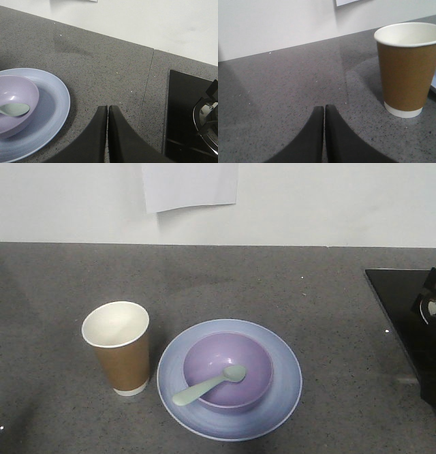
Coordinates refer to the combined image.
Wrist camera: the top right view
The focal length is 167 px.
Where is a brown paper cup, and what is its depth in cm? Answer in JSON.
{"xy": [406, 68], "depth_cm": 21.3}
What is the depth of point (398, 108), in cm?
25.7
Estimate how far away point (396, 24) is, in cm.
25.9
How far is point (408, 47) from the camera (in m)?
0.195
